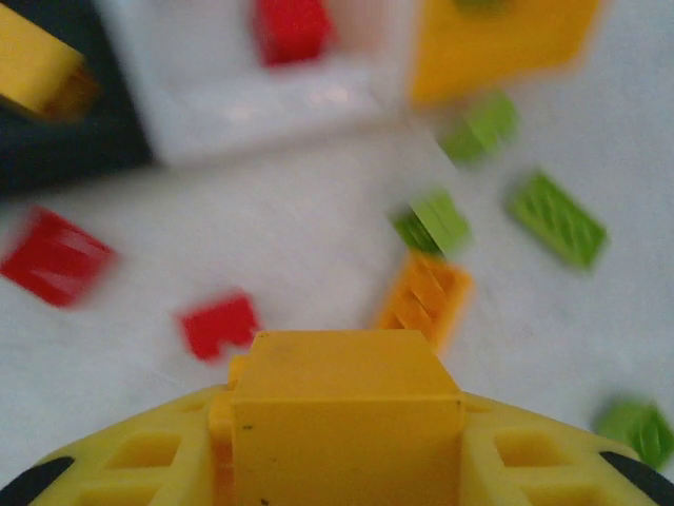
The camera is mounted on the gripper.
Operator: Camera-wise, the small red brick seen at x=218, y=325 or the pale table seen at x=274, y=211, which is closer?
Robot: small red brick
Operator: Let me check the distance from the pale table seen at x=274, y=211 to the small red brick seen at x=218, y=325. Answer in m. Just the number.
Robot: 0.071
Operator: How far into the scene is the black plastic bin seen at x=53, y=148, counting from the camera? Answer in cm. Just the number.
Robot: 15.8
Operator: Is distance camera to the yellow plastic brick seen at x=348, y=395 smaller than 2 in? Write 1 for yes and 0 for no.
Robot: 0
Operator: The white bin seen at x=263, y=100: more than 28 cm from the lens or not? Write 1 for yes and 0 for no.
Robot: 0
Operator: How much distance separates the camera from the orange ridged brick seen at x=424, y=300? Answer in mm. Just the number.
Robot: 205
